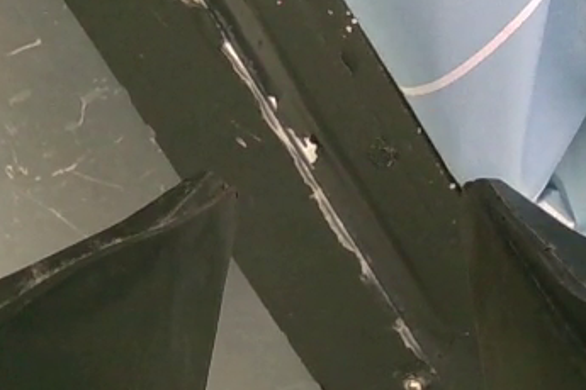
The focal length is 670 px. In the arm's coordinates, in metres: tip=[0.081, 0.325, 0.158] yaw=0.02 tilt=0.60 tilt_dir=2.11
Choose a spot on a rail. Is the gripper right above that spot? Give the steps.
Rail: at (259, 92)
Going straight down, the gripper lands at: (460, 34)
Offset right in the picture ≈ -0.095 m
Offset up in the picture ≈ -0.037 m
Picture right, in the arm's axes = (cos(yaw), sin(yaw)) = (cos(0.02), sin(0.02)) = (1.000, 0.020)
Picture up, in the arm's axes = (-sin(yaw), cos(yaw)) = (-0.020, 1.000)
Move = offset right × picture right + offset up × picture up = -0.095 × (1.000, 0.020) + (-0.037) × (-0.020, 1.000) = (-0.094, -0.039) m
New position = tip + move = (0.081, 0.325) + (-0.094, -0.039) = (-0.013, 0.286) m
Length of the move = √((-0.094)² + (-0.039)²) = 0.102 m
Lined up (within 0.02 m)? 0.102 ≥ 0.02, so no
